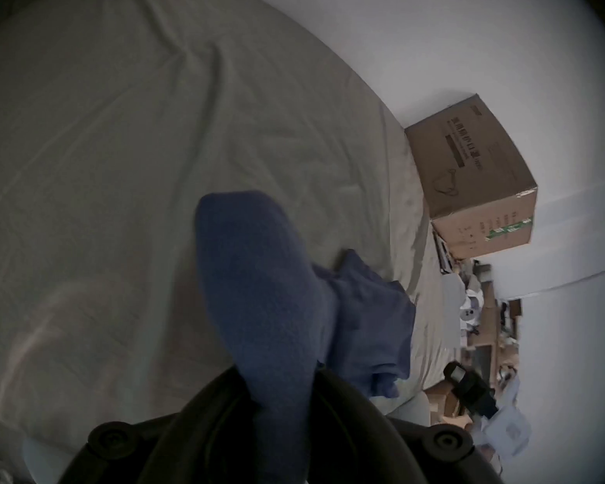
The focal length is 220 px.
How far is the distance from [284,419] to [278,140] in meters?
0.31

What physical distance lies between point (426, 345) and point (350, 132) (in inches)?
22.87

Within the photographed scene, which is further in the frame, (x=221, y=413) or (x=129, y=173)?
(x=129, y=173)

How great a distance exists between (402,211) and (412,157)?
0.56 metres

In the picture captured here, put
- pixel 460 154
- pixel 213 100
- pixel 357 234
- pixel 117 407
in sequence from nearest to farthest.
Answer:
1. pixel 117 407
2. pixel 213 100
3. pixel 357 234
4. pixel 460 154

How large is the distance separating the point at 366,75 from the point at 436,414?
183.0cm

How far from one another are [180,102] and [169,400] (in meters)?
0.30

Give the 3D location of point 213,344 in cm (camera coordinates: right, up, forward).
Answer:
(-7.6, -8.9, 16.6)

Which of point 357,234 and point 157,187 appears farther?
point 357,234

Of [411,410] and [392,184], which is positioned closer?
[411,410]

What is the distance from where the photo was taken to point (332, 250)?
30.5 centimetres

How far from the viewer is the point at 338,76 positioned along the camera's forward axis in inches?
23.51

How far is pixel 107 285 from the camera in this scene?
0.12 meters

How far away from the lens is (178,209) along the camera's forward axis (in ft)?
0.57

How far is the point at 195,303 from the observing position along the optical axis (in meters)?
0.17

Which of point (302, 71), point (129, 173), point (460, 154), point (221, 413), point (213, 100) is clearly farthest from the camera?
point (460, 154)

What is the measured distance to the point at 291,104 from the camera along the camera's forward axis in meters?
0.34

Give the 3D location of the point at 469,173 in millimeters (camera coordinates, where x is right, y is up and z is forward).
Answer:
(683, 288, 714)

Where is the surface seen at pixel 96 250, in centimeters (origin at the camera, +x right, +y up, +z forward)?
(-15.6, -0.3, 11.8)

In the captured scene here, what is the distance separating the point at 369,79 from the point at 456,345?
1.15m

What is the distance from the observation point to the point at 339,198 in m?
0.35

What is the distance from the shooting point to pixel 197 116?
0.21m

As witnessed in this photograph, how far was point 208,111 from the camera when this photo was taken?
0.22 meters
